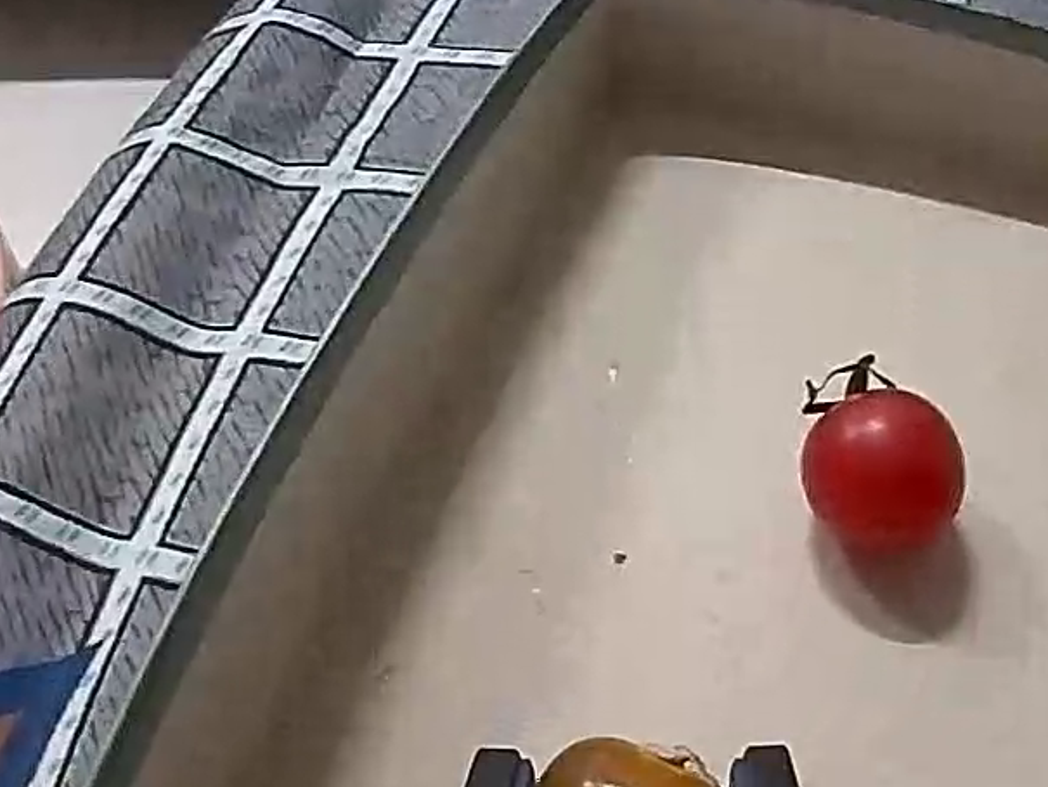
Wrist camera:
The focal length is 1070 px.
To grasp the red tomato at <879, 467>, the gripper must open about 2.2 cm.
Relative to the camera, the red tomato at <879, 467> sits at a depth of 13.5 cm.
